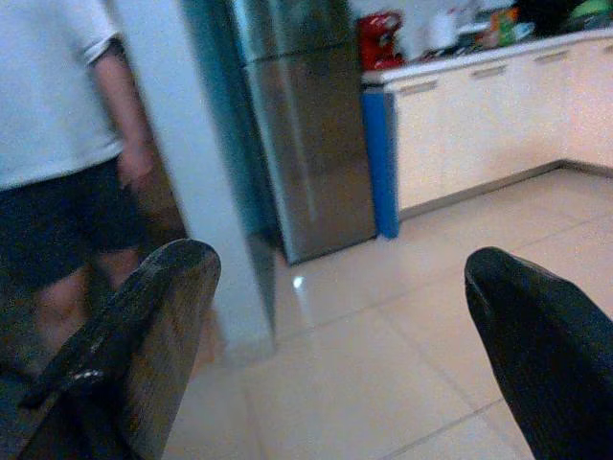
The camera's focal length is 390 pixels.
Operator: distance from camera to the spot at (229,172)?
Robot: 107.7 cm
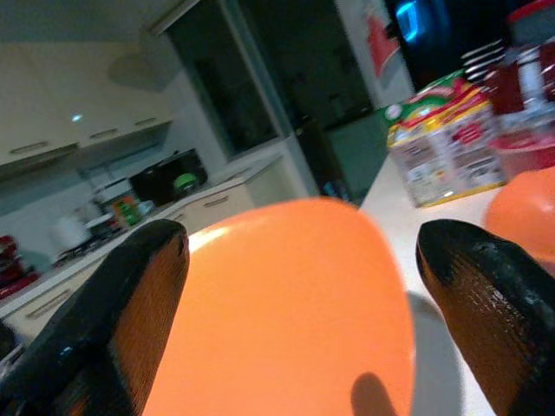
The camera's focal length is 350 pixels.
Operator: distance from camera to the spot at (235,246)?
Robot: 29.2 cm
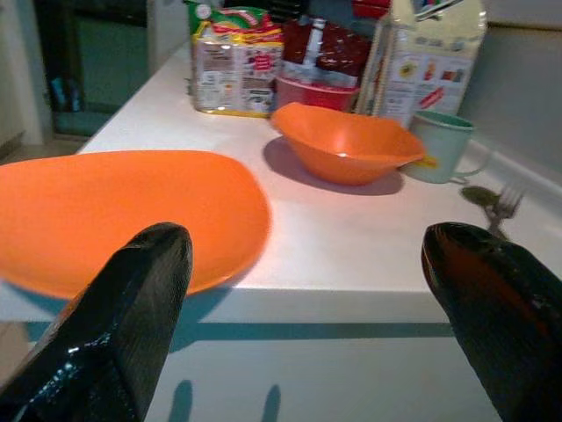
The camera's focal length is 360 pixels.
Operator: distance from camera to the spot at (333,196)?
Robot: 39.2 cm
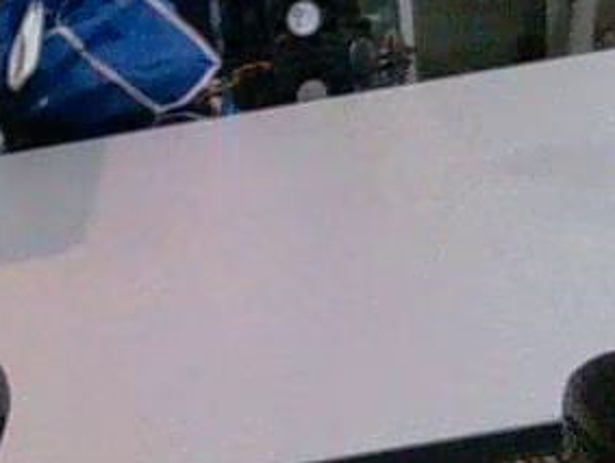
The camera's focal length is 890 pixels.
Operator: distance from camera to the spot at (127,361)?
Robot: 46.3 cm
